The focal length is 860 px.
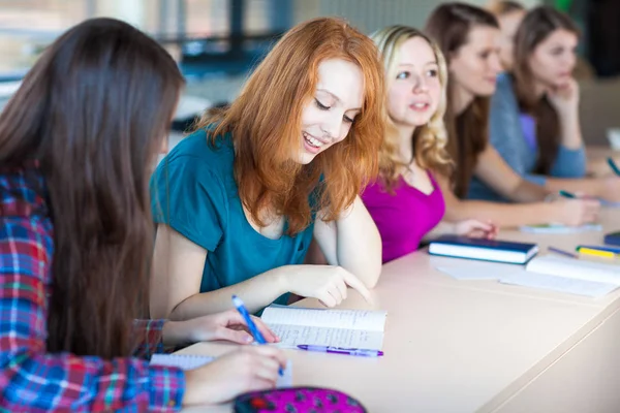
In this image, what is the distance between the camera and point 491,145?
126 inches

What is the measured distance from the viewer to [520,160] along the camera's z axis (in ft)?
11.3

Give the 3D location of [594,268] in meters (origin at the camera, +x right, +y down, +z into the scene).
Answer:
(0.71, 0.15, 2.14)

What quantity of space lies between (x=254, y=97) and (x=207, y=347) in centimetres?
54

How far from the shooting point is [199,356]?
1.40 meters

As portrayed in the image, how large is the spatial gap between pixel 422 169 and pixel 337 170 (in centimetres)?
63

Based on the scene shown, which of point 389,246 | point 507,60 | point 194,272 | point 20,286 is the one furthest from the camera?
point 507,60

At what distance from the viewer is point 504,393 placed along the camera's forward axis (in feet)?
4.54

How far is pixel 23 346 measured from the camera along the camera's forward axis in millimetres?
1074

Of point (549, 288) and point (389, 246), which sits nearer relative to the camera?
point (549, 288)

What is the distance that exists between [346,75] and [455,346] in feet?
1.89

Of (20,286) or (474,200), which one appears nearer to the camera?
(20,286)

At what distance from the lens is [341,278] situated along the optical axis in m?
1.67

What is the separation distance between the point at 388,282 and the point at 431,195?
0.50 metres

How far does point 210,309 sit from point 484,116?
1598 millimetres

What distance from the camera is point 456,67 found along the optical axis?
115 inches

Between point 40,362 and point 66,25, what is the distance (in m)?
3.13

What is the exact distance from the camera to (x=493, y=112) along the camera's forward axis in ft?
11.1

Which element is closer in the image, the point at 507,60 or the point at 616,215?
the point at 616,215

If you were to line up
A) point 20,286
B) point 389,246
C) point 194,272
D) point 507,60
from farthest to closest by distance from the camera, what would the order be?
1. point 507,60
2. point 389,246
3. point 194,272
4. point 20,286

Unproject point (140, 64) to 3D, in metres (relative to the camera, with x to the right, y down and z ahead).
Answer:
(-0.22, -0.19, 1.14)

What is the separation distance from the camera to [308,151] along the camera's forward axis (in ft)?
5.83

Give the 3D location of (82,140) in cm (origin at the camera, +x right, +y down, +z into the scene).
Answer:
(-29, -8, 111)
